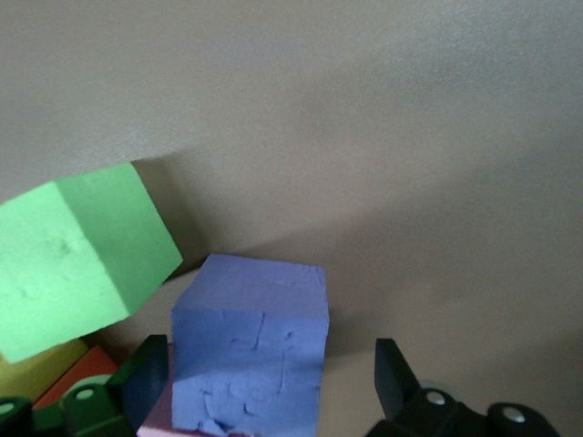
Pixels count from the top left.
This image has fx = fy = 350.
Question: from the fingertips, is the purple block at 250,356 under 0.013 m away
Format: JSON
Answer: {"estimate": false}

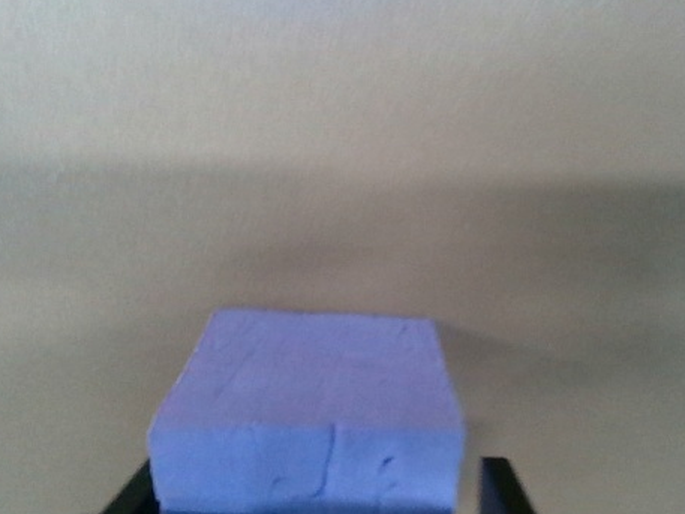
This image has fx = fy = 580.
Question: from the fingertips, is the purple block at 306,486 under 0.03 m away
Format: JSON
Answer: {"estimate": false}

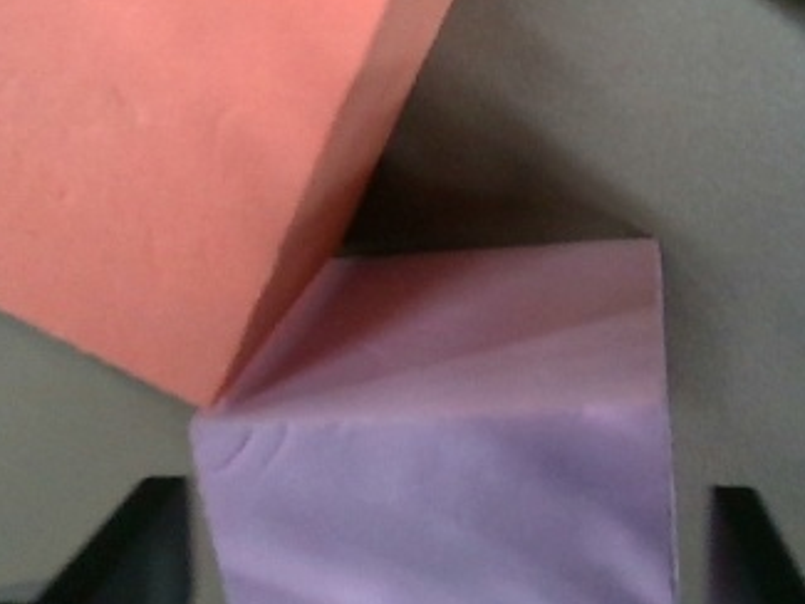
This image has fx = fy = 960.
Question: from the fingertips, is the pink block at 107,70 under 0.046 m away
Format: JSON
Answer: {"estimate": false}

